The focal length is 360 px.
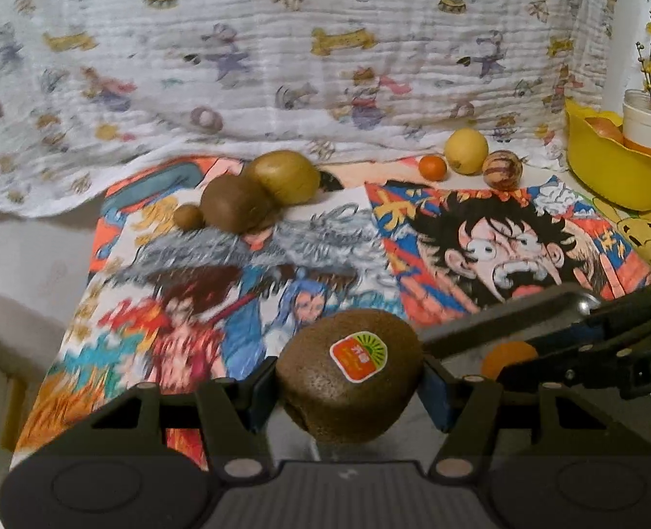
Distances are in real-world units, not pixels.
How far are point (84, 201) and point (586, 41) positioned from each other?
73.4 centimetres

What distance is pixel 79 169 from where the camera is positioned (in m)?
0.368

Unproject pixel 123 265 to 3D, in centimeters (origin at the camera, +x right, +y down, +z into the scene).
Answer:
(-17.9, 0.0, 28.2)

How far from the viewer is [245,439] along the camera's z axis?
7.0 centimetres

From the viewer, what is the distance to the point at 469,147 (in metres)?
0.389

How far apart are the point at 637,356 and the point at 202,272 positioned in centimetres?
28.8

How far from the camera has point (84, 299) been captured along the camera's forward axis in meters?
0.239

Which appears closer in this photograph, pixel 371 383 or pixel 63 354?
pixel 371 383

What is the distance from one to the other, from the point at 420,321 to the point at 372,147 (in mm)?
249

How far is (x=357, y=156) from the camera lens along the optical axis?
1.361 ft

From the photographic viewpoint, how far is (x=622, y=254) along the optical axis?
0.272m

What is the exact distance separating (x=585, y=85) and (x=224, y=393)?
24.49 inches

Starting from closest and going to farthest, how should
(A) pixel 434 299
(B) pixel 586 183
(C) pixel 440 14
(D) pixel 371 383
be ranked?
1. (D) pixel 371 383
2. (A) pixel 434 299
3. (C) pixel 440 14
4. (B) pixel 586 183

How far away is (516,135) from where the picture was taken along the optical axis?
17.98 inches

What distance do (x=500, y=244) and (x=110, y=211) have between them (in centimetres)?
40.2

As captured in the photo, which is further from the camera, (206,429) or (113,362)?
(113,362)

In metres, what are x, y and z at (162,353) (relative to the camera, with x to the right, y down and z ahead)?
(-0.109, 0.058, 0.216)

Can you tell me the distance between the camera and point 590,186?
39.6 cm

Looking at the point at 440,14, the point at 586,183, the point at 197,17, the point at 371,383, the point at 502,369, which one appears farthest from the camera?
the point at 586,183

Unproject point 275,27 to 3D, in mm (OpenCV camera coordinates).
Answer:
(-56, -246, 311)

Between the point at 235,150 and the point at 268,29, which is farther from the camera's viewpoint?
the point at 235,150

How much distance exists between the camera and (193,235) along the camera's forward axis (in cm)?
32.1

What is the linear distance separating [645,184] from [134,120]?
2.115 feet
